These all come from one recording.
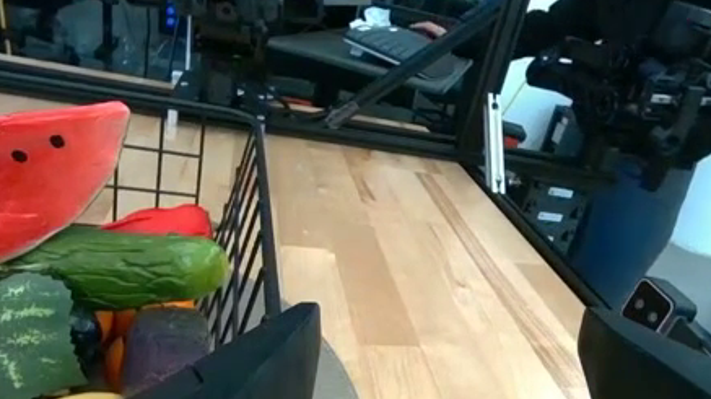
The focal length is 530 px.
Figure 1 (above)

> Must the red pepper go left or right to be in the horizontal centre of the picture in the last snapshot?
right
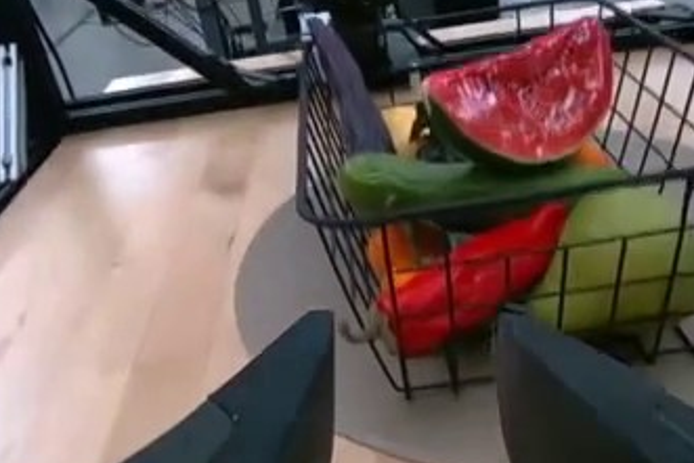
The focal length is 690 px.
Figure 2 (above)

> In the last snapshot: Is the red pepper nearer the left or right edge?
right
